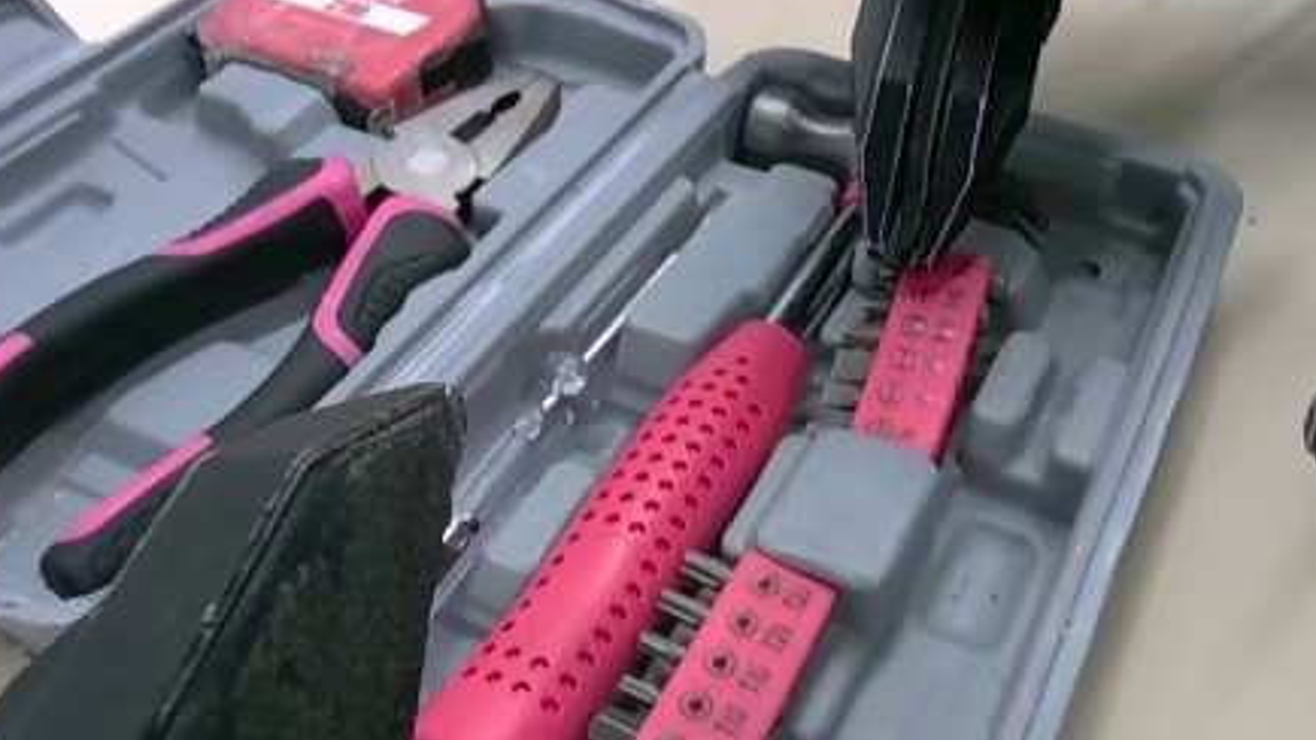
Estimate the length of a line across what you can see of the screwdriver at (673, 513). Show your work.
Real size ≈ 2.0 cm
Endpoints: (607, 471), (714, 539)
Size in the image = √((714 - 607)² + (539 - 471)²) = 127 px
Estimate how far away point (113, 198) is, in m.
0.256
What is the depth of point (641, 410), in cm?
21.2
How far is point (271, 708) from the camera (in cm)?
6.4
